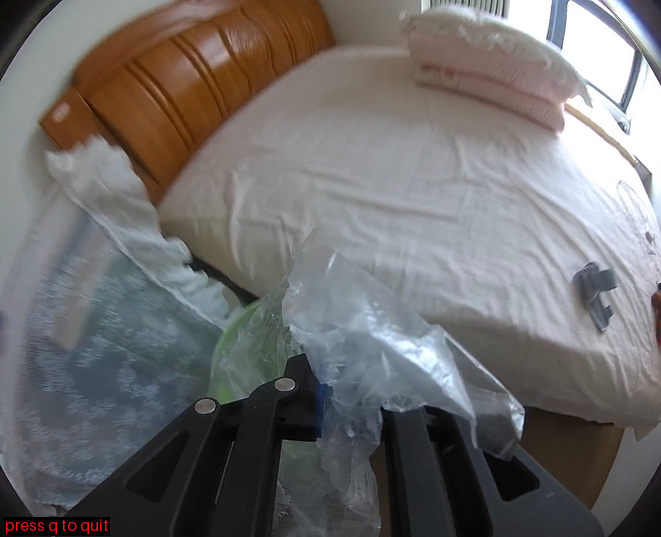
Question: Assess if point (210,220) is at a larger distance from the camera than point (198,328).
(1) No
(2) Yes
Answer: (2) Yes

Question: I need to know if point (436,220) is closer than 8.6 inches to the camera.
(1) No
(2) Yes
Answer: (1) No

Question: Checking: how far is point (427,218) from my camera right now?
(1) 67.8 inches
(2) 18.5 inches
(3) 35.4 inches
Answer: (2) 18.5 inches

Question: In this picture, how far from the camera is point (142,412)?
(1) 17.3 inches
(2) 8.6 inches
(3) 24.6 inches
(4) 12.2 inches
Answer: (4) 12.2 inches

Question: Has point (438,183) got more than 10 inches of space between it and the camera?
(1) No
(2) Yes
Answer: (2) Yes

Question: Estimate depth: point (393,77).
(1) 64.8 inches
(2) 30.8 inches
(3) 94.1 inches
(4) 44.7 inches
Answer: (2) 30.8 inches

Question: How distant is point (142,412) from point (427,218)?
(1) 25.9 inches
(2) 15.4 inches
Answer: (1) 25.9 inches

